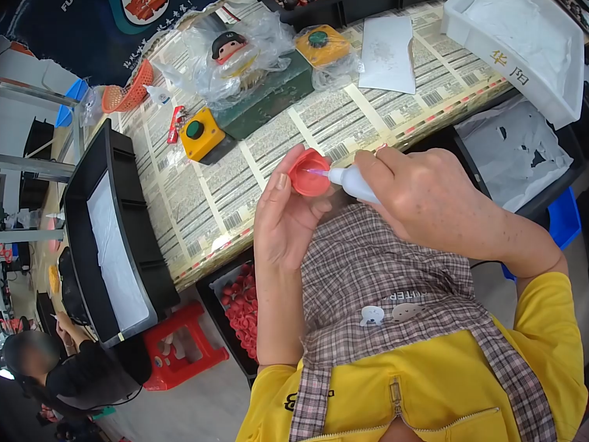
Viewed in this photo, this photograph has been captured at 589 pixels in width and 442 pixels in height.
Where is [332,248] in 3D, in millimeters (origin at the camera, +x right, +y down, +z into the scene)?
(81, 59, 505)

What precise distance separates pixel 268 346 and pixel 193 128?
0.360 meters

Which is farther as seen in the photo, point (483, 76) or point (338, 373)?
point (483, 76)

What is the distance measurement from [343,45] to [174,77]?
32.6 centimetres

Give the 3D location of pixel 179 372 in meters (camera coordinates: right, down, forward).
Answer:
(-0.590, 0.747, 0.931)

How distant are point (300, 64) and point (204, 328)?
55.04 inches

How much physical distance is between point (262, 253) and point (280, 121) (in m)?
0.215

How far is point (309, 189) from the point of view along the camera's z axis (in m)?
0.266

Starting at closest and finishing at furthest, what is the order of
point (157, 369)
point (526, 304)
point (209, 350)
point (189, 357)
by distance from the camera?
point (526, 304)
point (157, 369)
point (209, 350)
point (189, 357)

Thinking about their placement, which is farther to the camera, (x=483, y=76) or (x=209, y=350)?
(x=209, y=350)

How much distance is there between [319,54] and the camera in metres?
0.280

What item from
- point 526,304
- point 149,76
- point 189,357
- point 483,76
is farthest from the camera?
point 189,357

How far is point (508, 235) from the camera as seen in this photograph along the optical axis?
0.150 m

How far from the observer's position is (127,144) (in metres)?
0.452

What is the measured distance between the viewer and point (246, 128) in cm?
35.7

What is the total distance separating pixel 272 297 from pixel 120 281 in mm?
436

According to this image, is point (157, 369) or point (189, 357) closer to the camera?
point (157, 369)

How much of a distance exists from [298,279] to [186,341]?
1574mm

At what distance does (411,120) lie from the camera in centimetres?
30.4

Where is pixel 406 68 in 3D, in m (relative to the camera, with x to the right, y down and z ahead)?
(0.178, -0.251, 0.304)

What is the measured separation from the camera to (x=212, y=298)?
3.140 feet

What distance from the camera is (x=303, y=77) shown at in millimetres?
304

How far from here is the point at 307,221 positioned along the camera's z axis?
11.92 inches
